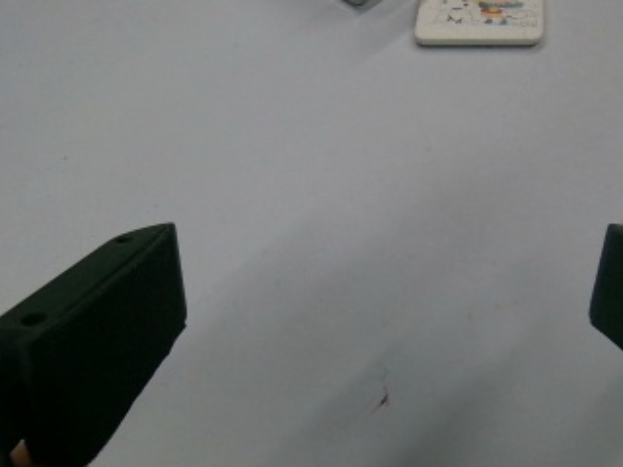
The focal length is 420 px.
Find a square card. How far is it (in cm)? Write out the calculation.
Location: (454, 22)
Edges: (417, 22), (542, 22)
Apparent size = 542 - 417 = 125 px
Actual size ~ 5.6 cm
Distance = focal length * actual size / apparent size = 420 * 5.6 / 125 = 18.8 cm
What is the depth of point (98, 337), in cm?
6.6
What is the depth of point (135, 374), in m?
0.074
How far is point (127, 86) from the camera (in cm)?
22.3
